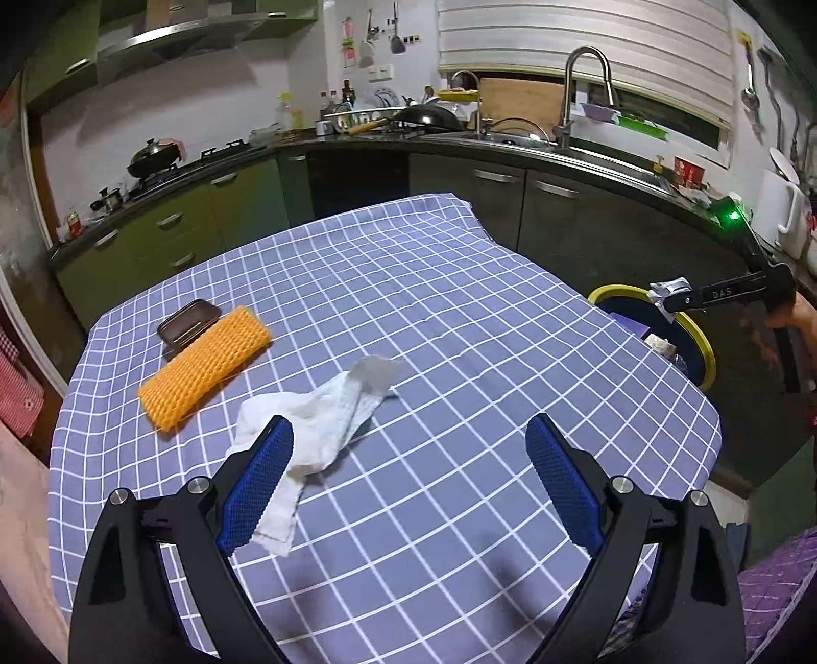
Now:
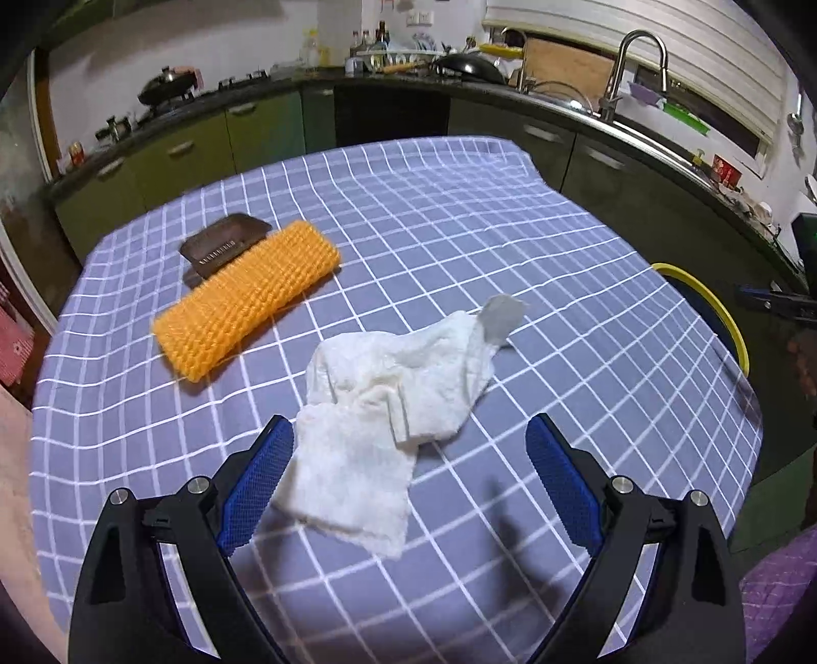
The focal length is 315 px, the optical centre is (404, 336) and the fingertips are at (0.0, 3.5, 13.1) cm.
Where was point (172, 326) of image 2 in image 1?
[150, 391]
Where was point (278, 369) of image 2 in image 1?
[221, 421]
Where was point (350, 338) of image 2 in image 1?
[264, 398]
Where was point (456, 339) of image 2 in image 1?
[335, 395]
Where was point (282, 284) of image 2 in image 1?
[223, 359]
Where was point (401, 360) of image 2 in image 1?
[297, 413]
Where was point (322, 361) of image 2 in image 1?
[241, 415]
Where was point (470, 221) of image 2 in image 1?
[387, 286]
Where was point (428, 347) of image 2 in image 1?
[315, 402]
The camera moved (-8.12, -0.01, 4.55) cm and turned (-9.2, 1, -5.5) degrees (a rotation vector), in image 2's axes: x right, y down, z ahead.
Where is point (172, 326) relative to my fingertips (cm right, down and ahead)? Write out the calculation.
In image 1: (150, 391)
Lens distortion: too large to triangulate
Estimated depth ~ 15.6 cm
Right of the camera ~ -14.4 cm
Down from the camera ~ -0.7 cm
Offset = (right, down, depth) - fingertips = (-14.4, -0.7, 15.6) - (0.0, 3.5, 13.1) = (-14.4, -4.2, 2.5) cm
Is that point where the fingertips would close? no
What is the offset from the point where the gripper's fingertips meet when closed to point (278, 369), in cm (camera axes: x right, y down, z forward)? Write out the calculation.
In image 1: (221, 421)
Lens distortion: too large to triangulate
Estimated depth ~ 17.5 cm
Right of the camera ~ -7.5 cm
Down from the camera ~ 1.9 cm
Offset = (right, down, depth) - fingertips = (-7.5, 1.9, 17.5) - (0.0, 3.5, 13.1) = (-7.5, -1.6, 4.4) cm
Is that point where the fingertips would close? no
